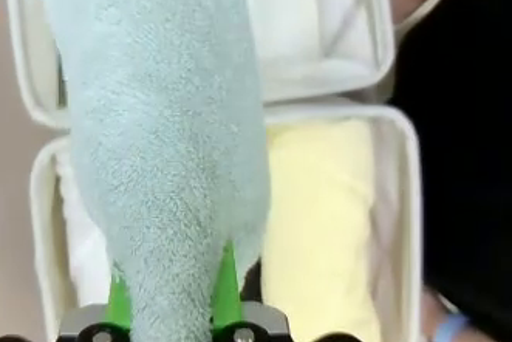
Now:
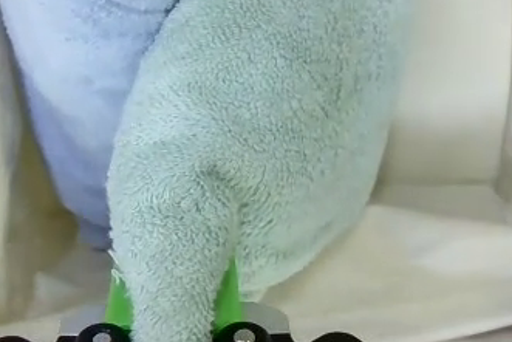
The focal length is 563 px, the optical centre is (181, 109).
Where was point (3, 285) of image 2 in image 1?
[53, 97]
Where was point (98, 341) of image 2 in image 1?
on the gripper
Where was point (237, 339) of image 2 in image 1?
on the gripper
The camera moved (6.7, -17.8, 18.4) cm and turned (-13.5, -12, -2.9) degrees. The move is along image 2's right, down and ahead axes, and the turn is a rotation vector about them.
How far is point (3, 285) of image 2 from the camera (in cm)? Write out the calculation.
Same point in image 1: (53, 97)
Lens distortion: too large to triangulate
Depth ≈ 21.4 cm
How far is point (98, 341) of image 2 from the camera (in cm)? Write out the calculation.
Same point in image 1: it moves with the camera, so can't triangulate
Depth ≈ 10.1 cm
